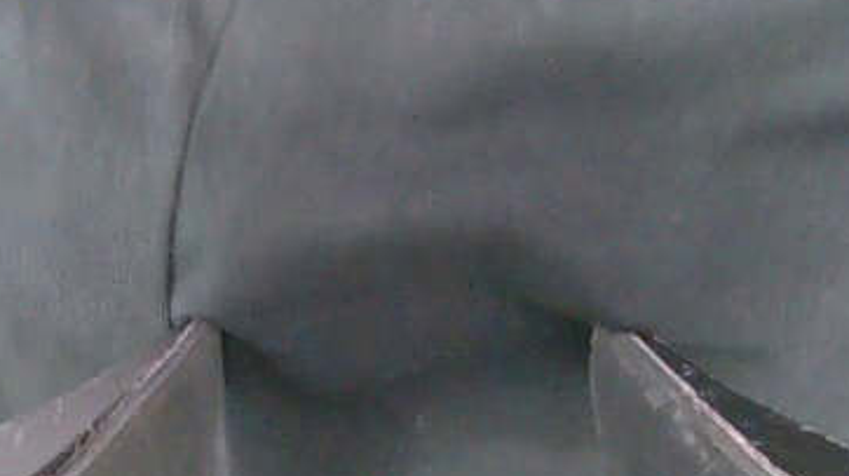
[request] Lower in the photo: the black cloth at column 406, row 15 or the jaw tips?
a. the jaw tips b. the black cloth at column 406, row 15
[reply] a. the jaw tips
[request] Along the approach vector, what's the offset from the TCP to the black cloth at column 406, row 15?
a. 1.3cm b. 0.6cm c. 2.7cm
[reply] c. 2.7cm
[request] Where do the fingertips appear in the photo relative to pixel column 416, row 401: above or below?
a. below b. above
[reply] b. above
